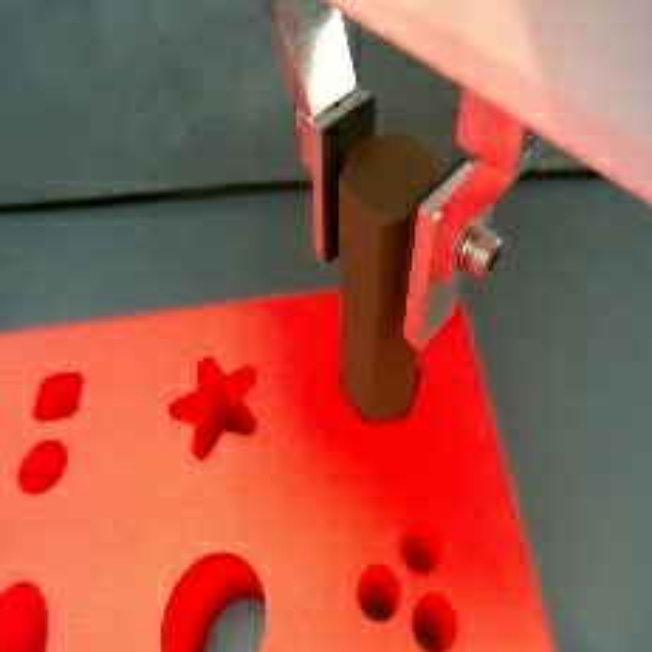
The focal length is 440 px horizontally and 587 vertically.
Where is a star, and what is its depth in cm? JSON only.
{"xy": [215, 407], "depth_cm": 20.0}
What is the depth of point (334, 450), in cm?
17.7
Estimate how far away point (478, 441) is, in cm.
17.8
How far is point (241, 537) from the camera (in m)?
0.161
